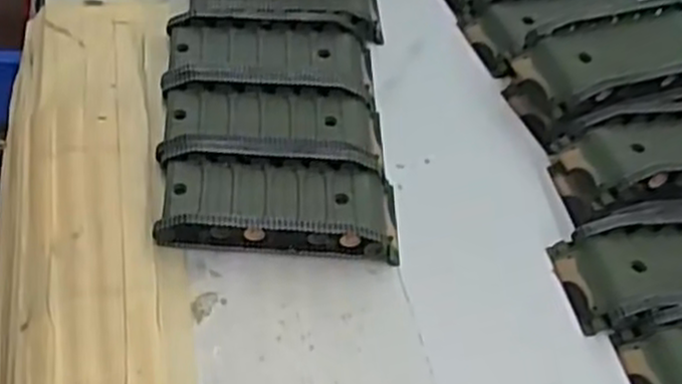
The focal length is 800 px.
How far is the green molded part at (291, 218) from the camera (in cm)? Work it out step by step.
Endpoints: (162, 198), (396, 218)
Real size ≈ 9.6 cm
Size in pixels = sqrt((396 - 162)^2 + (218 - 198)^2) = 235 px
Depth = focal length * real size / size in pixels = 800 * 9.6 / 235 = 32.7 cm
